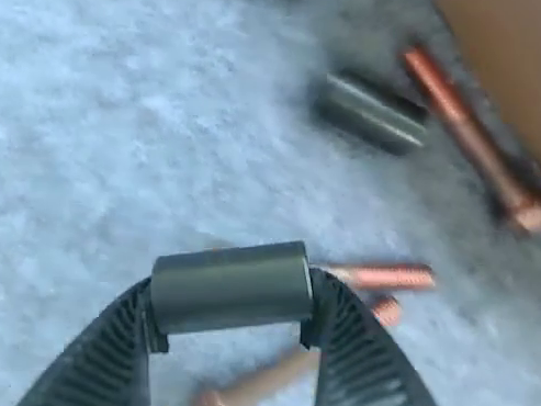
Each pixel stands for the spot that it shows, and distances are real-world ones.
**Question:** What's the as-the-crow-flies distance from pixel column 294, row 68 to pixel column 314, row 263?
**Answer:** In the real scene, pixel column 294, row 68 and pixel column 314, row 263 are separated by 70 mm, point to point.

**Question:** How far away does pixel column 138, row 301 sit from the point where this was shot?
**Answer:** Pixel column 138, row 301 appears at a camera distance of 112 mm.

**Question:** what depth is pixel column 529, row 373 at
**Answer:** The camera depth at pixel column 529, row 373 is 177 mm.

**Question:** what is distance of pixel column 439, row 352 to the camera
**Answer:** The z-distance from the camera to pixel column 439, row 352 is 177 mm.

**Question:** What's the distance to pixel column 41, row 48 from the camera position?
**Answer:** Seen from the camera, pixel column 41, row 48 lies at a depth of 171 mm.

